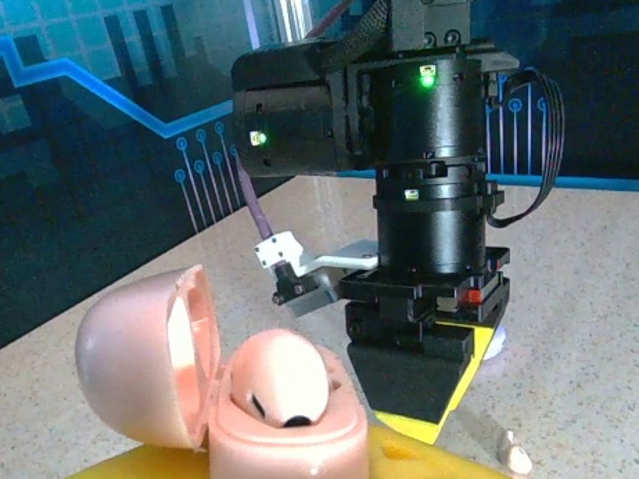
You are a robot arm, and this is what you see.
(1) closest to cam between point (553, 407) and point (64, 152)?
Solution: Of point (553, 407) and point (64, 152), the lower depth value goes to point (553, 407).
(2) Depth comparison between point (269, 139) and point (587, 218): which is farther?
Solution: Comparing how far point (269, 139) and point (587, 218) are from the camera, the farther is point (587, 218).
(3) camera-to-point (631, 82) minus camera-to-point (609, 256) in centimetres?
Solution: Taking point (609, 256) as the reference, point (631, 82) is farther away by 13.3 cm.
